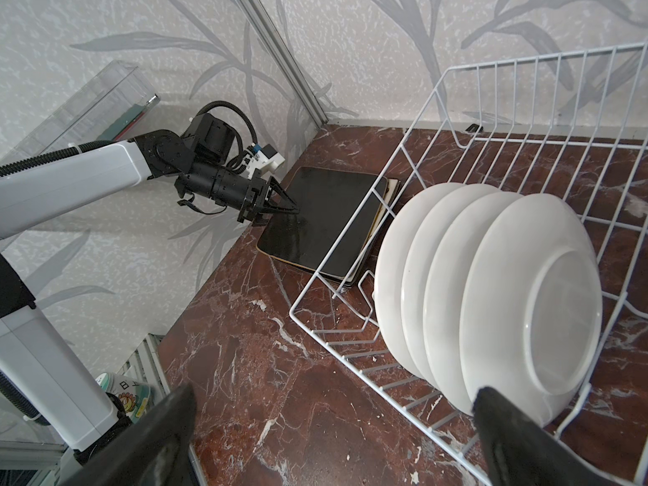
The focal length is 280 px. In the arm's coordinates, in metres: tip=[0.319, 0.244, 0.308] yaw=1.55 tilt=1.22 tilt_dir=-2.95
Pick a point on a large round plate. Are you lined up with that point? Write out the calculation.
Large round plate: pixel (464, 234)
Going straight down, the gripper lands at: (468, 457)
Error right in the image ≈ 0.062 m
Error up in the image ≈ 0.127 m
Image right, in the arm's axes = (cos(yaw), sin(yaw)) = (cos(1.55), sin(1.55)) = (0.021, 1.000)
Image up, in the arm's axes = (-sin(yaw), cos(yaw)) = (-1.000, 0.021)
Move = error right · image right + error up · image up = 0.062 · (0.021, 1.000) + 0.127 · (-1.000, 0.021) = (-0.126, 0.065) m
Goal = tip + move = (0.319, 0.244) + (-0.126, 0.065) = (0.193, 0.309) m
Length of the move = √((-0.126)² + 0.065²) = 0.142 m
Lined up (within 0.02 m)? 0.142 ≥ 0.02, so no
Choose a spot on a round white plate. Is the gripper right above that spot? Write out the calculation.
Round white plate: pixel (397, 239)
Going straight down, the gripper lands at: (468, 457)
Error right in the image ≈ 0.008 m (measured parallel to the ground, though from here the point appears left of the landing spot)
Error up in the image ≈ 0.142 m
Image right, in the arm's axes = (cos(yaw), sin(yaw)) = (cos(1.55), sin(1.55)) = (0.021, 1.000)
Image up, in the arm's axes = (-sin(yaw), cos(yaw)) = (-1.000, 0.021)
Move = error right · image right + error up · image up = 0.008 · (0.021, 1.000) + 0.142 · (-1.000, 0.021) = (-0.142, 0.011) m
Goal = tip + move = (0.319, 0.244) + (-0.142, 0.011) = (0.177, 0.255) m
Length of the move = √((-0.142)² + 0.011²) = 0.142 m
Lined up (within 0.02 m)? 0.142 ≥ 0.02, so no
